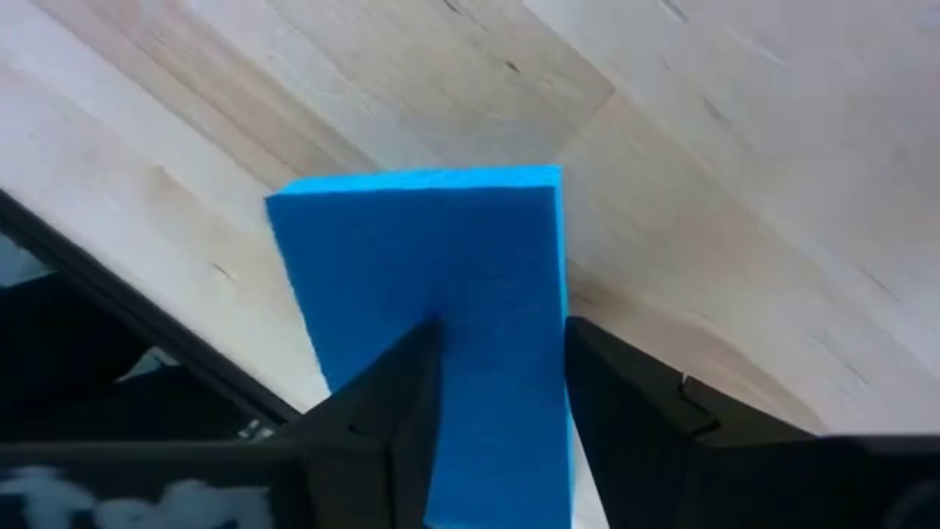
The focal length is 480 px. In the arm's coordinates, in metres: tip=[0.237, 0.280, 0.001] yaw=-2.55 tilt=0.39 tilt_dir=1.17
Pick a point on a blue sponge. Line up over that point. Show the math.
Blue sponge: pixel (409, 244)
Going straight down, the gripper lands at: (513, 341)
Gap right in the image: about -0.020 m
Gap up in the image: about 0.026 m
Image right, in the arm's axes = (cos(yaw), sin(yaw)) = (cos(-2.55), sin(-2.55)) = (-0.830, -0.558)
Image up, in the arm's axes = (-sin(yaw), cos(yaw)) = (0.558, -0.830)
Move = gap right * image right + gap up * image up = -0.020 * (-0.830, -0.558) + 0.026 * (0.558, -0.830) = (0.031, -0.010) m
Target = tip + move = (0.237, 0.280) + (0.031, -0.010) = (0.268, 0.270) m
Distance to move = sqrt(0.031^2 + (-0.010)^2) = 0.033 m
Already lined up (within 0.02 m)? 0.033 >= 0.02, so no
